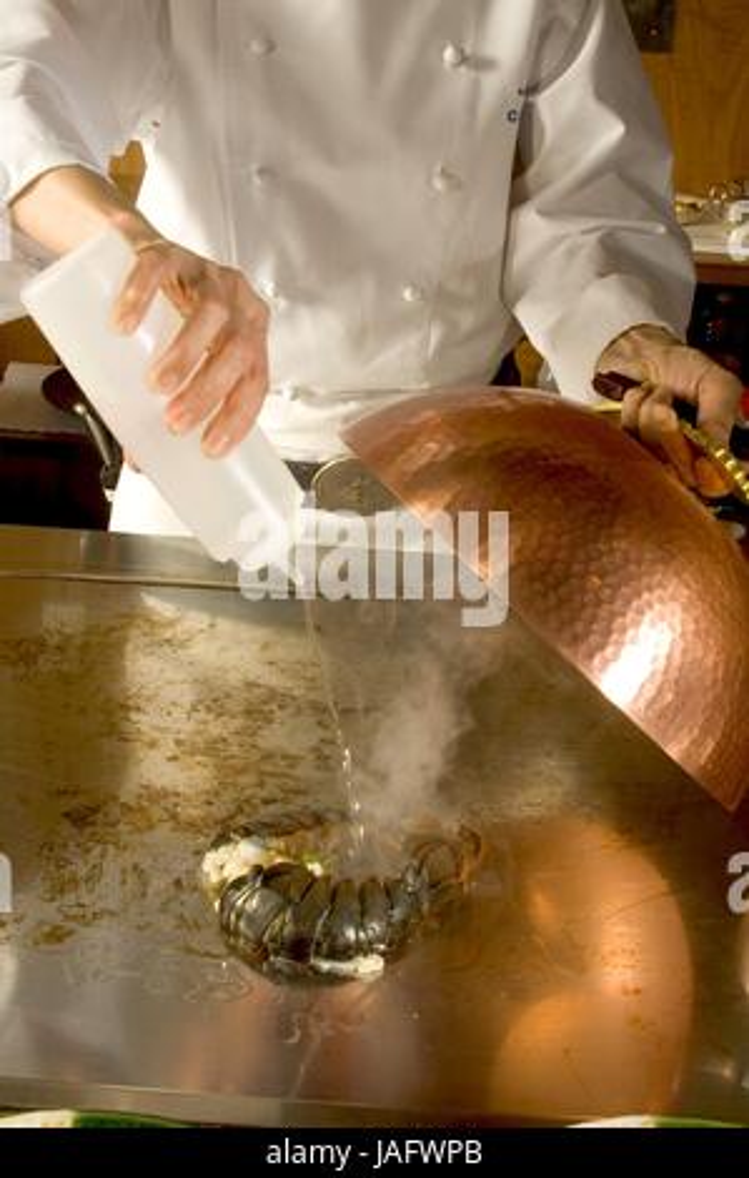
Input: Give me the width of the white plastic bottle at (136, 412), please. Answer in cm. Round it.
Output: About 8 centimeters, judging by the image.
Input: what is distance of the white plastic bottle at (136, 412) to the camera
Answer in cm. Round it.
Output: Depth: 125 centimeters.
